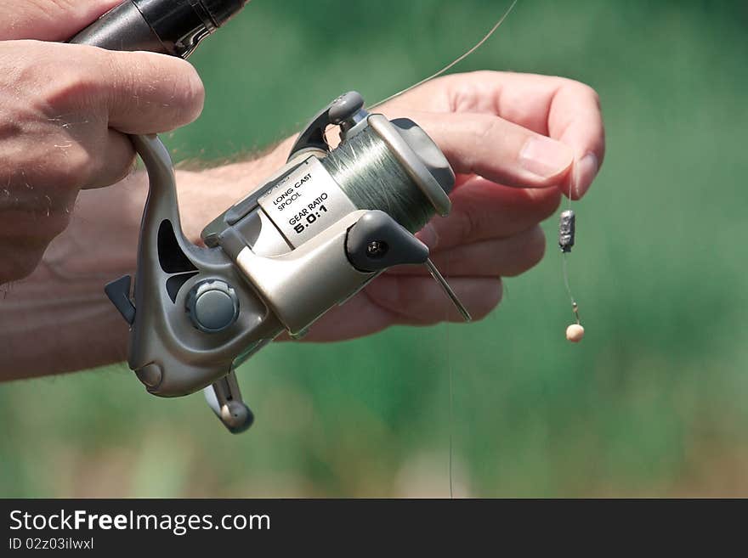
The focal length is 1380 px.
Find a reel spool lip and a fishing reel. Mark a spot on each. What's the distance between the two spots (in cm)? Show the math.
Reel spool lip: at (411, 164), depth ≈ 45.4 cm
Fishing reel: at (276, 250), depth ≈ 45.4 cm
Gap in the image plane ≈ 5.3 cm
Depth gap = 45.4 − 45.4 = 0.0 cm
Straight-line distance = √(gap in the image plane² + depth gap²) = √(5.3² + 0.0²) = 5.3 cm
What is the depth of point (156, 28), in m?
0.447
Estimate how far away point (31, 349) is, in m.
0.604
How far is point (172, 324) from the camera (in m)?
0.454
